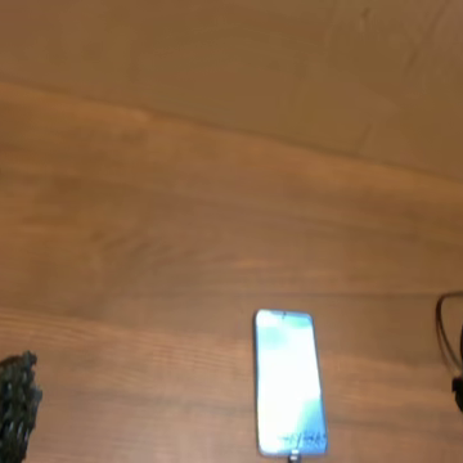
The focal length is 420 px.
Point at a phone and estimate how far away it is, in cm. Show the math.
Position in the image: (288, 377)
Edge pixels: (256, 384), (319, 381)
Size in pixels = √((319 − 256)² + (384 − 381)²) = 63 px
Real size ≈ 7.5 cm
Distance = focal length × real size / size in pixels = 420 × 7.5 / 63 = 50.0 cm
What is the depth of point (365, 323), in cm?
55.2
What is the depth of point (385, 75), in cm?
62.9
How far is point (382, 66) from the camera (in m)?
0.62
